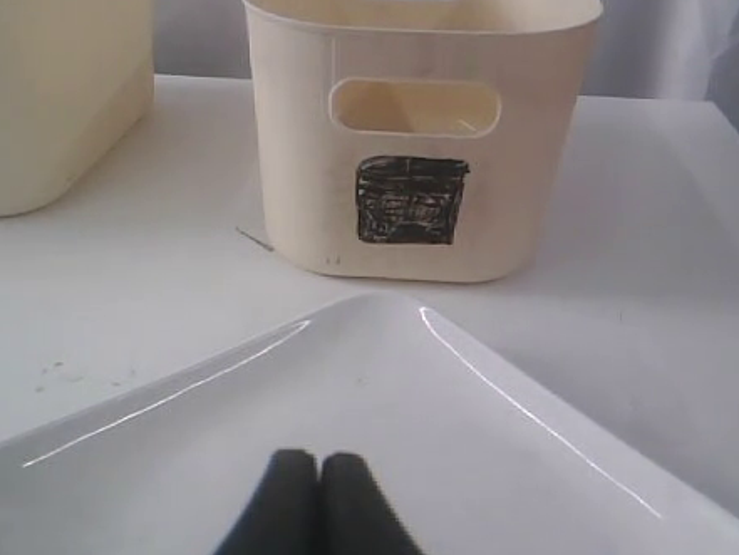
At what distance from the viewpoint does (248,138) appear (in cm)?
62.5

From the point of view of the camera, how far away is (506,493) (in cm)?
34.2

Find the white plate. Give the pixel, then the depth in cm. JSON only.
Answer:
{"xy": [116, 487], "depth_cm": 33.4}

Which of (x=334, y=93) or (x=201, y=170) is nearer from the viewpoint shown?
(x=334, y=93)

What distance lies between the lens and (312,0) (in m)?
0.550

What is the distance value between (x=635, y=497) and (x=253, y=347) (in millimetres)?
179

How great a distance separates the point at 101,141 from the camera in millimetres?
571

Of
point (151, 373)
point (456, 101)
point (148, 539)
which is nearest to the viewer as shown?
point (148, 539)

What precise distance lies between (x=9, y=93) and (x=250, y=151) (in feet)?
0.630

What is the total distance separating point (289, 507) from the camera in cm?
9.5

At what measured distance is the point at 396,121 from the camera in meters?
0.580

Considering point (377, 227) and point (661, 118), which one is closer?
point (377, 227)

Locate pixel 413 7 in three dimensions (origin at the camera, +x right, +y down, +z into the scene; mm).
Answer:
(31, -195, 605)

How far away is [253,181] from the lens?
22.25 inches

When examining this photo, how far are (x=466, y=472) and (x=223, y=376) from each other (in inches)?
4.70

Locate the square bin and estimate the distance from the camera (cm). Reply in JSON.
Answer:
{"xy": [419, 104], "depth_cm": 58.0}

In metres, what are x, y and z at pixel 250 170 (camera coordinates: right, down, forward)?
(-0.084, -0.076, 0.580)

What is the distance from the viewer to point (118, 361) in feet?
1.315

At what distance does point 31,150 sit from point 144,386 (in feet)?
0.644
